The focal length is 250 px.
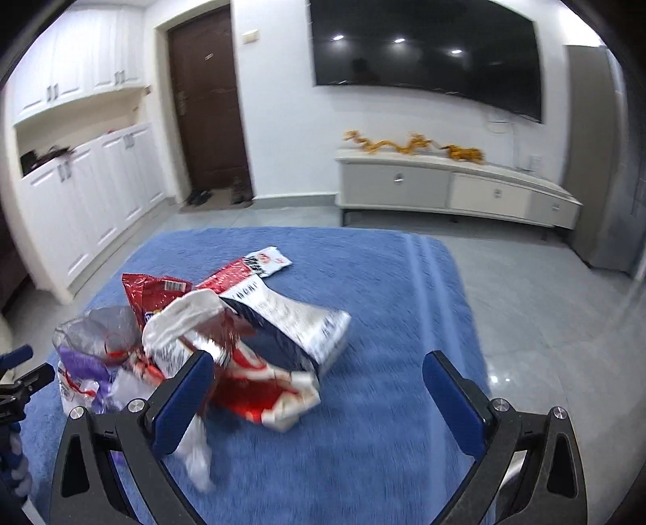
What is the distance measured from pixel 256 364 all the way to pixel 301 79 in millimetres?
1548

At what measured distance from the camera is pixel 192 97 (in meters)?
1.545

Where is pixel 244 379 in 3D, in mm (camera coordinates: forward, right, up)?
(171, -56, -74)

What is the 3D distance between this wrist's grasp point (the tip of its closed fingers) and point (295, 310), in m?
0.079

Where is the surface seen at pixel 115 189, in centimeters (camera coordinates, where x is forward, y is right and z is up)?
(142.8, -166.9, 75.7)

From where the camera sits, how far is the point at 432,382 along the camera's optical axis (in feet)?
0.301

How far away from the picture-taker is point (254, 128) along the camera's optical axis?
1.328 metres

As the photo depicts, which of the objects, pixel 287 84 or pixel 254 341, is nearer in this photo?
pixel 254 341

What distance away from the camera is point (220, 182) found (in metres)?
2.119

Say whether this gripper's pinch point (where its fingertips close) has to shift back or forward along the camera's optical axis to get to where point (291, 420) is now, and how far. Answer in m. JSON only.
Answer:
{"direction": "forward", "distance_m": 0.033}

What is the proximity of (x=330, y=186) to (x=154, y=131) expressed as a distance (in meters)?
1.807

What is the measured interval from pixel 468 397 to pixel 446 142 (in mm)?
1655

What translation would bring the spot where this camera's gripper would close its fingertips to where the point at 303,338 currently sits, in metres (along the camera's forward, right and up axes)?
(0.054, -0.013, -0.006)

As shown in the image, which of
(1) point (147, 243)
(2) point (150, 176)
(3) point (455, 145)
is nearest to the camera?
(1) point (147, 243)

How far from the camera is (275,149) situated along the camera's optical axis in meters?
1.413

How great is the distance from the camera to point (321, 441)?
6.37 inches

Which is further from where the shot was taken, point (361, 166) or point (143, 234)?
point (143, 234)

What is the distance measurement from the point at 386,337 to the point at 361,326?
2.9 centimetres

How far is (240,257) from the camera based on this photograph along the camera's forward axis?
1.142ft

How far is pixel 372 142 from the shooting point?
1.311 meters

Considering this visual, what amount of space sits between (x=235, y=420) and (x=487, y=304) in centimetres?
104.3

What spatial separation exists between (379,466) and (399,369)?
0.090m

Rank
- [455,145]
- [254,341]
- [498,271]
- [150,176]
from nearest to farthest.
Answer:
[254,341] → [498,271] → [455,145] → [150,176]

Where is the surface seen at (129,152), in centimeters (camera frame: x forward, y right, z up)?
(147.3, -165.1, 112.7)

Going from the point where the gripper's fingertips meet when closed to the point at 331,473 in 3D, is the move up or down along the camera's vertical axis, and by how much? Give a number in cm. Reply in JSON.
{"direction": "down", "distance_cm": 10.3}

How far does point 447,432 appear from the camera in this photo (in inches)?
6.02

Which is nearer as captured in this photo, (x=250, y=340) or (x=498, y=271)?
(x=250, y=340)
